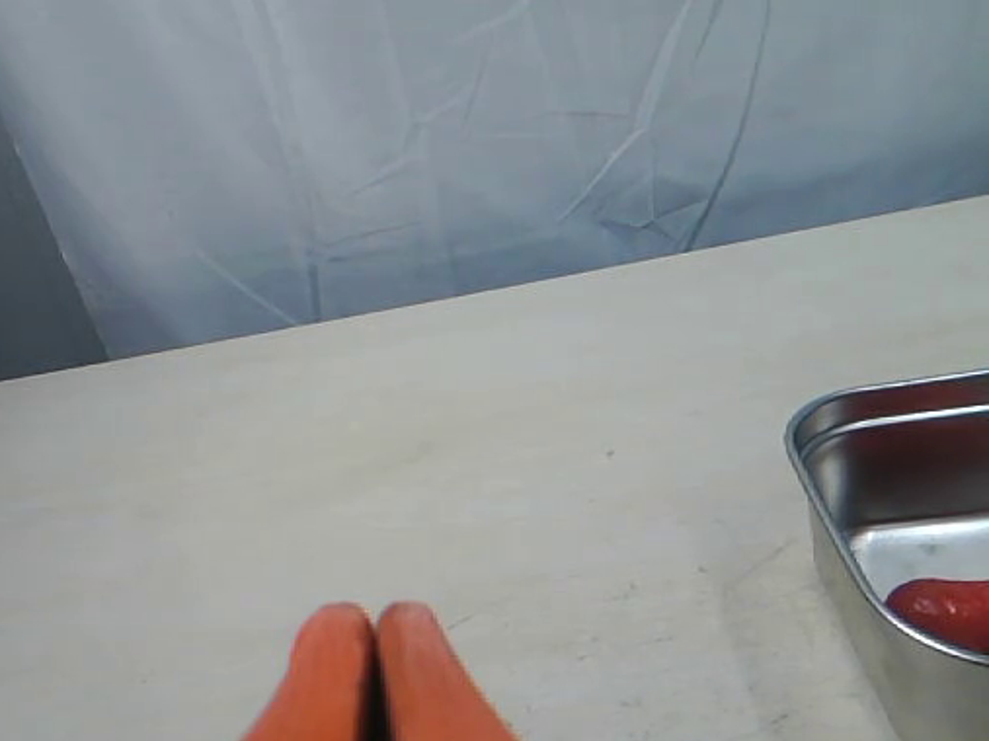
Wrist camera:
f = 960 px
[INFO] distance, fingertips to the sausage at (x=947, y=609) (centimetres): 28.9
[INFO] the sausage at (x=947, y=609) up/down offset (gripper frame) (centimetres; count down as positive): 10.3
